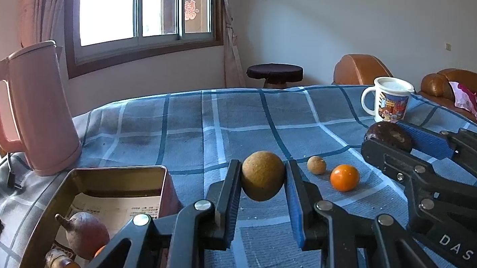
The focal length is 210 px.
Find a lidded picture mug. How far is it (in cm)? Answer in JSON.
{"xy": [390, 99], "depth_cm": 37.7}
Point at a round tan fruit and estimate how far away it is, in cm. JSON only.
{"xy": [263, 185], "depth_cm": 10.3}
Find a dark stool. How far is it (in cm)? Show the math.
Pixel: (275, 73)
Edge pixels: (247, 76), (303, 76)
Size in pixels = 303 - 247 = 56 px
Actual size: about 60.6 cm
Depth = focal length * actual size / size in pixels = 210 * 60.6 / 56 = 227.2 cm
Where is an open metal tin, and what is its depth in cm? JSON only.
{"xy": [91, 172], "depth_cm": 18.6}
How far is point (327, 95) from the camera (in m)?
0.467
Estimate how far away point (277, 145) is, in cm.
34.6
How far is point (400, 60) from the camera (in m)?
2.103
